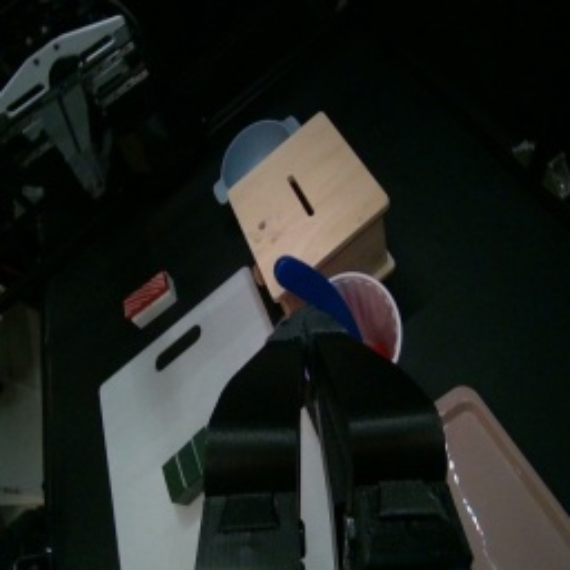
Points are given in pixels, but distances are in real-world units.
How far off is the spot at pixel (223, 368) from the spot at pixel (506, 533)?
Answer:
The Euclidean distance from the spot at pixel (506, 533) to the spot at pixel (223, 368) measures 14.0 inches.
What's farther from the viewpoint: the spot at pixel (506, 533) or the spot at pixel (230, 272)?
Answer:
Comparing the spot at pixel (506, 533) with the spot at pixel (230, 272), the object at greater depth is the spot at pixel (230, 272).
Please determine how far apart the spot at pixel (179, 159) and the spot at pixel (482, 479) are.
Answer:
The distance separating the spot at pixel (179, 159) and the spot at pixel (482, 479) is roughly 24.1 inches.
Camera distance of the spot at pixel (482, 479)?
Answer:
The estimated depth of the spot at pixel (482, 479) from the camera is 13.9 inches.
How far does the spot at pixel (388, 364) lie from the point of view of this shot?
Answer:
The z-distance from the camera to the spot at pixel (388, 364) is 3.7 inches.
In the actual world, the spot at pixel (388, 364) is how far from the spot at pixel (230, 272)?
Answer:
From the spot at pixel (388, 364) to the spot at pixel (230, 272) it is 19.0 inches.
